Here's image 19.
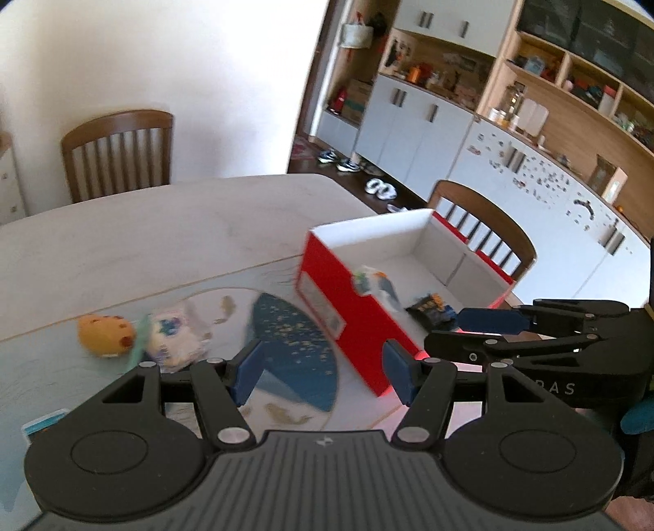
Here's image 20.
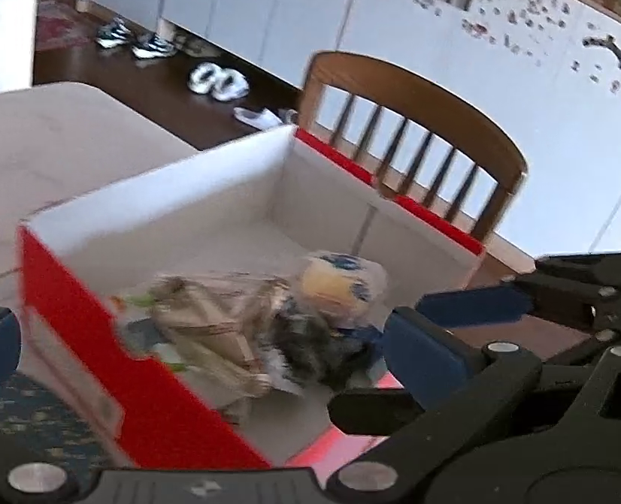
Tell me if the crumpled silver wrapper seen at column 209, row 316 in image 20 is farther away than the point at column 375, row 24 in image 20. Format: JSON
{"answer": false}
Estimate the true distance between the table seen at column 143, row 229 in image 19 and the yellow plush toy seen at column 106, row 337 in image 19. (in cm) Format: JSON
{"answer_cm": 25.9}
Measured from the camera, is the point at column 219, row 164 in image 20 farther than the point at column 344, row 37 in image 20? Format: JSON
{"answer": false}
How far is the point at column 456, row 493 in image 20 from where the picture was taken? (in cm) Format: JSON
{"answer_cm": 6.1}
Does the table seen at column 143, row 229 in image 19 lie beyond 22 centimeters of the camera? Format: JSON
{"answer": true}
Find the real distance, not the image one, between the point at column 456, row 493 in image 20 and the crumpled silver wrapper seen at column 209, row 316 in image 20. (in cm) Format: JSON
{"answer_cm": 28.5}
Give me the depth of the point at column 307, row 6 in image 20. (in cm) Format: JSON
{"answer_cm": 212.5}
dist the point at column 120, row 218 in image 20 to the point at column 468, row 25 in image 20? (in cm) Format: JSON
{"answer_cm": 175.0}
